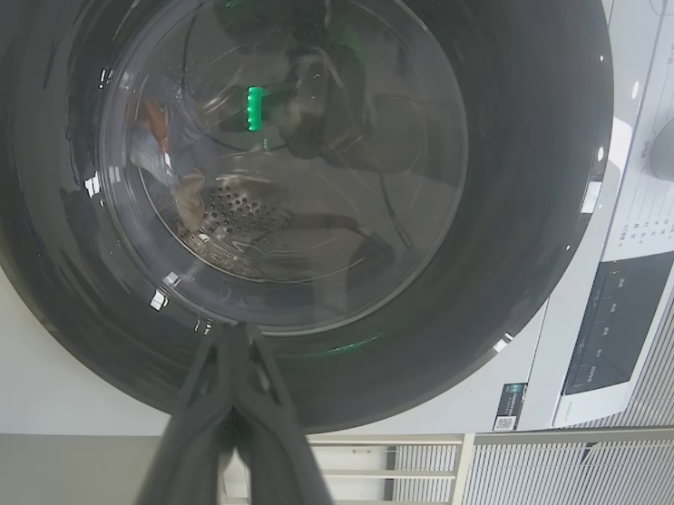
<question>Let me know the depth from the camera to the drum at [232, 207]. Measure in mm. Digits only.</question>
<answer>403</answer>
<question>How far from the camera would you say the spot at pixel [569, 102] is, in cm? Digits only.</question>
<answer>34.4</answer>
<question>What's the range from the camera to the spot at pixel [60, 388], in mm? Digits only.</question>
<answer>438</answer>
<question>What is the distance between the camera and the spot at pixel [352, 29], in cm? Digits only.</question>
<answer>36.0</answer>
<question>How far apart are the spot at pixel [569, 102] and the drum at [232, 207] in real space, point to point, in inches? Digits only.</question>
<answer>10.4</answer>
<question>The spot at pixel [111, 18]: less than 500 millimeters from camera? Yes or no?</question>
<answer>yes</answer>
